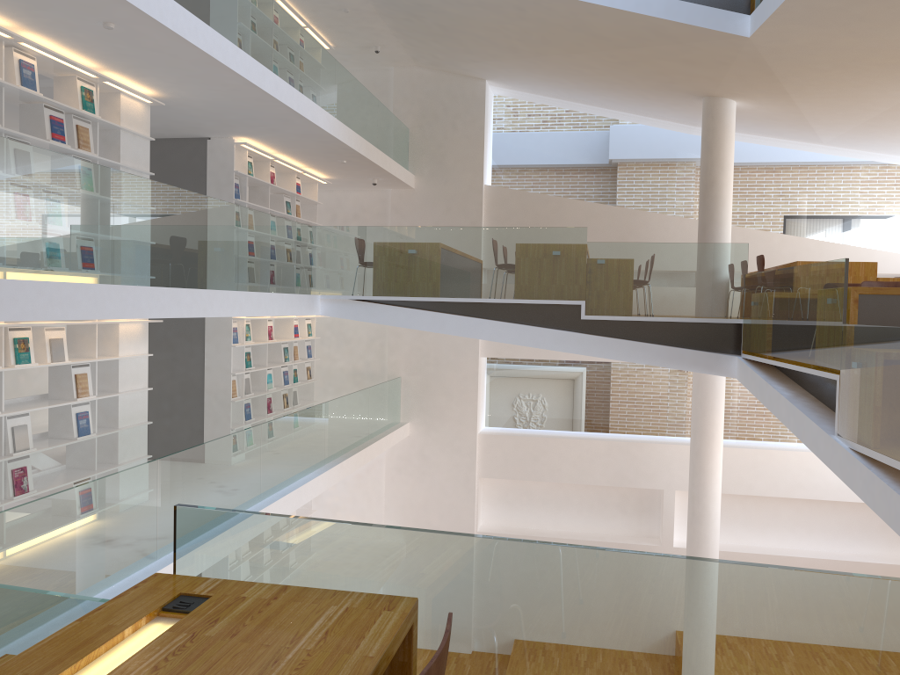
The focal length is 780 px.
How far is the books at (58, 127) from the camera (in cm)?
619.1
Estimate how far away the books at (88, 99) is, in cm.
653.8
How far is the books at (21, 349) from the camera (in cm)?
588.2
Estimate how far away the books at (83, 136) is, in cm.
650.1
